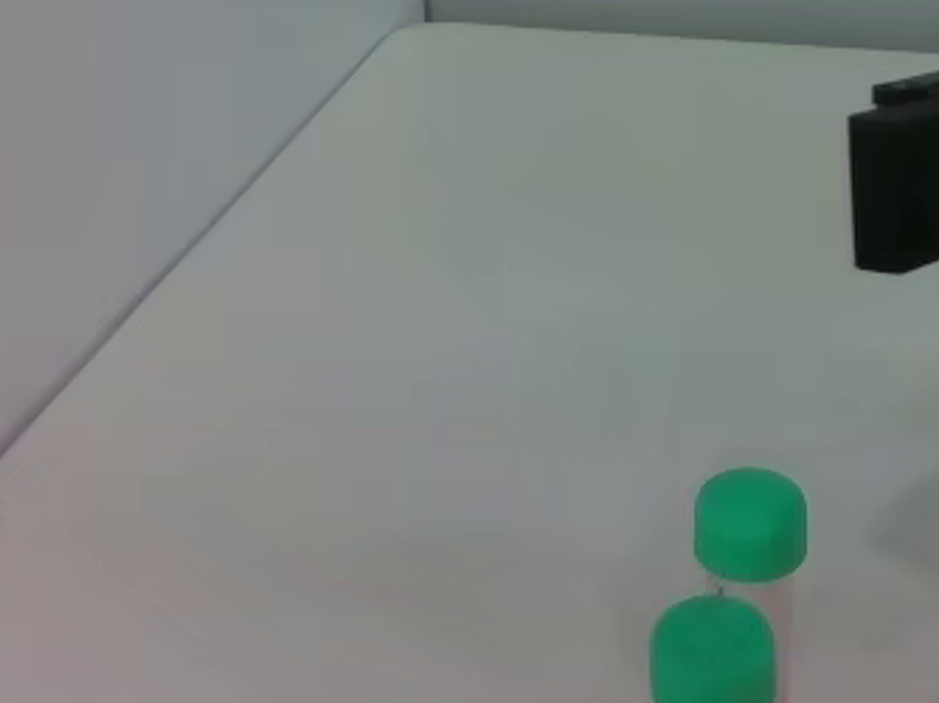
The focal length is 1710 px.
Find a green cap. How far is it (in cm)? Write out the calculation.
Position in the image: (715, 681)
Edges: (650, 663), (774, 663)
Apparent size = 774 - 650 = 124 px
True size ≈ 2.0 cm
Depth = focal length × true size / apparent size = 1710 × 2.0 / 124 = 27.6 cm
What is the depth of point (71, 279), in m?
0.538
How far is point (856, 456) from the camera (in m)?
0.513
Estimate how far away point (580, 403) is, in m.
0.537
